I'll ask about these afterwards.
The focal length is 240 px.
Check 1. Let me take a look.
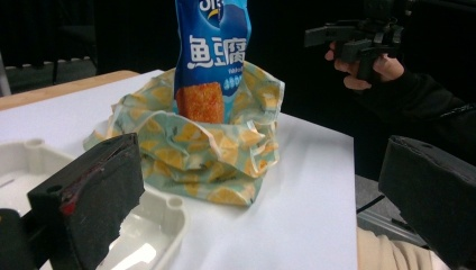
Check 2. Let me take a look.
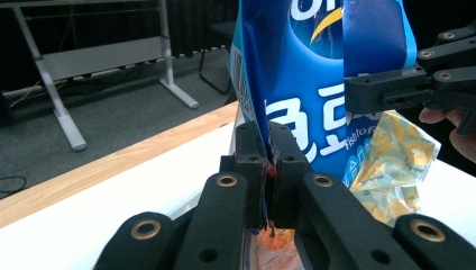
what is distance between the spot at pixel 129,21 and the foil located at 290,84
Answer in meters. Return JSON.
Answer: {"answer_m": 2.024}
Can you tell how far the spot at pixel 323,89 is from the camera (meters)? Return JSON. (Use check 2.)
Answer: {"answer_m": 0.134}
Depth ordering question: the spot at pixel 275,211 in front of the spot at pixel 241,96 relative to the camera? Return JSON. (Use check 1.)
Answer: {"answer": true}
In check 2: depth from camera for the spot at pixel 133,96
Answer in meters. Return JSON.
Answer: {"answer_m": 1.797}
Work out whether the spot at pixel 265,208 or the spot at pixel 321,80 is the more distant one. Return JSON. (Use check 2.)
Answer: {"answer": "spot at pixel 321,80"}
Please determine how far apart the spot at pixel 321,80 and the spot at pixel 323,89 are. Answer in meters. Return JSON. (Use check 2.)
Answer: {"answer_m": 0.006}
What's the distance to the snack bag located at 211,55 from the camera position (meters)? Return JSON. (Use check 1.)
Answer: {"answer_m": 0.309}
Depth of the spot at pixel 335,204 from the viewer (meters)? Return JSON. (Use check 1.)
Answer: {"answer_m": 0.320}
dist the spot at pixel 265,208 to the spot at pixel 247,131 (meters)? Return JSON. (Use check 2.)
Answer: {"answer_m": 0.033}
